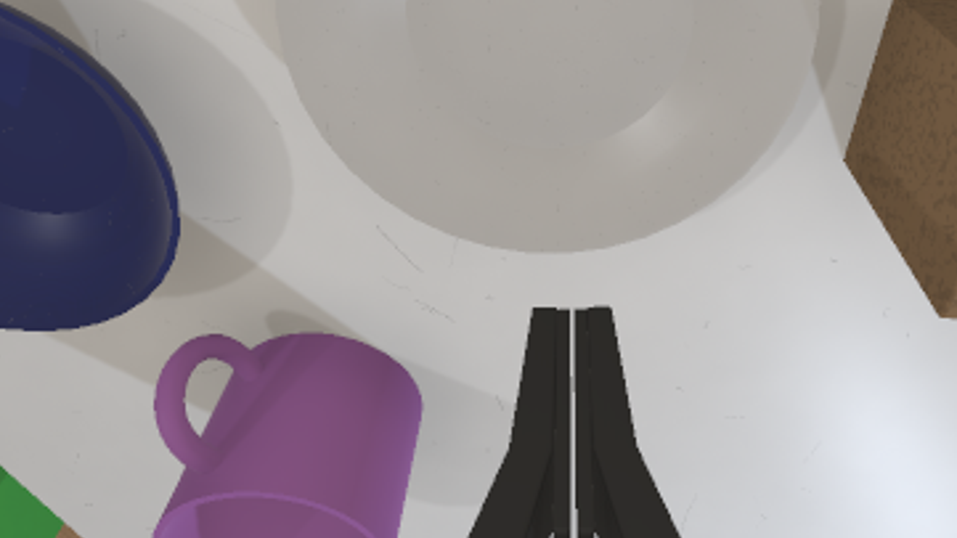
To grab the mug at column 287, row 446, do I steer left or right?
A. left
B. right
A
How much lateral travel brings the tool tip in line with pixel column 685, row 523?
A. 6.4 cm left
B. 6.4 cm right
B
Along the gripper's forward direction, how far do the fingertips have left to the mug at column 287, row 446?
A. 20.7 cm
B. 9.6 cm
B
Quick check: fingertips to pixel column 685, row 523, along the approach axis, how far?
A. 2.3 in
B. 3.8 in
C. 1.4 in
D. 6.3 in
D
